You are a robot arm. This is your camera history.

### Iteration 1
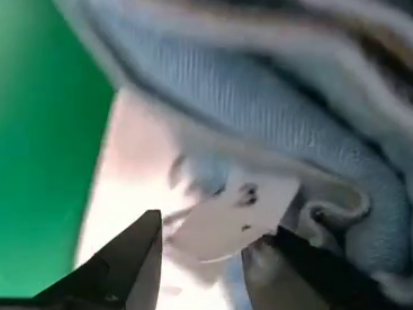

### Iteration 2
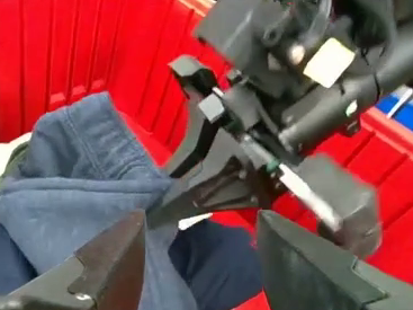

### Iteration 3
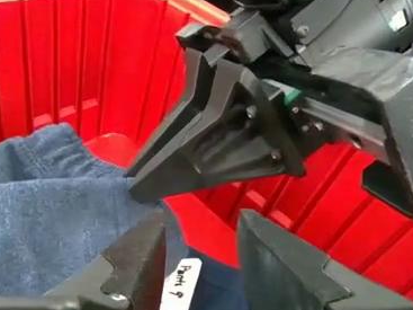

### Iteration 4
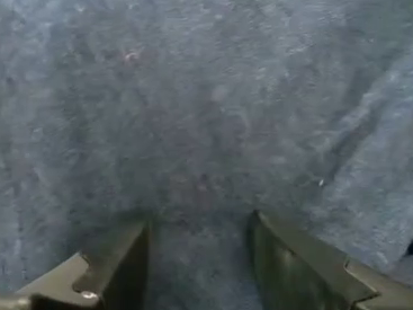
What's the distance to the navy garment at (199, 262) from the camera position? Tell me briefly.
Somewhere near 10.5 centimeters.
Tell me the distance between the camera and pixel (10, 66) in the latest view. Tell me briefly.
Roughly 10.0 centimeters from the viewpoint.
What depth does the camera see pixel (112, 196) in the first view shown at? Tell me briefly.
11.8 centimeters or so.
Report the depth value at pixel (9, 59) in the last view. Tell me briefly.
10.1 centimeters, roughly.
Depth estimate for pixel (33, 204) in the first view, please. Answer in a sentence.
The depth is 11.6 centimeters.
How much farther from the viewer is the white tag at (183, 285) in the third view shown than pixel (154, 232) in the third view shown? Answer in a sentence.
That's about 13.0 centimeters.
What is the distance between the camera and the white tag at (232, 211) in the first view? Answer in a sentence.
It's roughly 10.2 centimeters from the lens.
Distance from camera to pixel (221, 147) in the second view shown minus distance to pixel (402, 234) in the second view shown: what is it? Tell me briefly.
About -13.8 centimeters.
